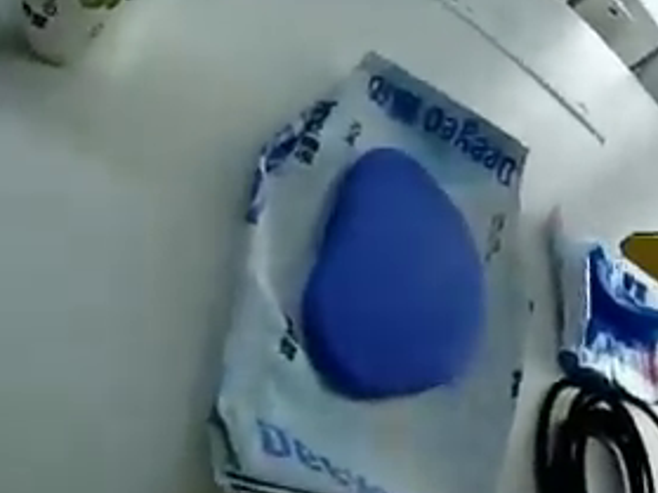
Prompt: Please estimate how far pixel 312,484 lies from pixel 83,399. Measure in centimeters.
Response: 6.1cm.

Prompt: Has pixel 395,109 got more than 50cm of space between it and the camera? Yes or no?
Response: No.

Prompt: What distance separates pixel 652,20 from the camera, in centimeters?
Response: 309.1cm.

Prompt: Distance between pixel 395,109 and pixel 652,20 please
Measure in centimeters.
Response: 420.2cm.

